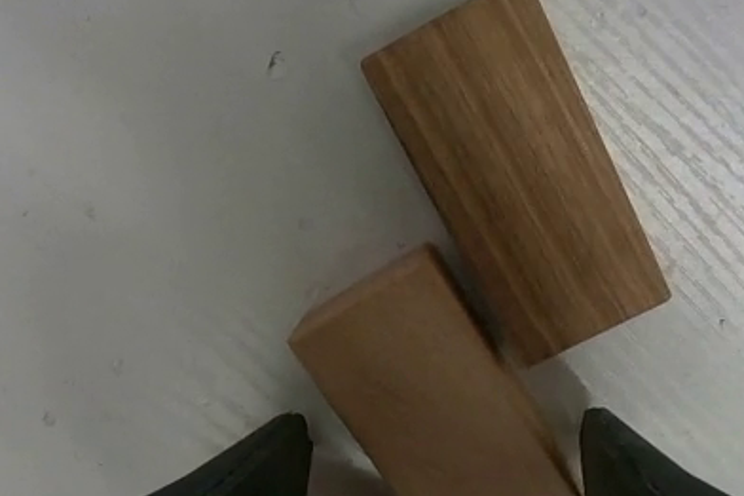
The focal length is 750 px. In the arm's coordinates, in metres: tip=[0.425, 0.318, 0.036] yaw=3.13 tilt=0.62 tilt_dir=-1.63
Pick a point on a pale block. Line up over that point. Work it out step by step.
Pale block: at (446, 476)
Where the gripper would land: (444, 427)
Gap right in the picture: about 0.000 m
Gap up in the picture: about -0.006 m
Picture right, in the arm's axes = (cos(yaw), sin(yaw)) = (cos(3.13), sin(3.13)) = (-1.000, 0.012)
Picture up, in the arm's axes = (-sin(yaw), cos(yaw)) = (-0.012, -1.000)
Move = gap right * picture right + gap up * picture up = 0.000 * (-1.000, 0.012) + (-0.006) * (-0.012, -1.000) = (0.000, 0.006) m
Target = tip + move = (0.425, 0.318) + (0.000, 0.006) = (0.425, 0.324) m
Length of the move = sqrt(0.000^2 + 0.006^2) = 0.006 m
Lined up to begin with (within 0.02 m)? 0.006 < 0.02, so yes
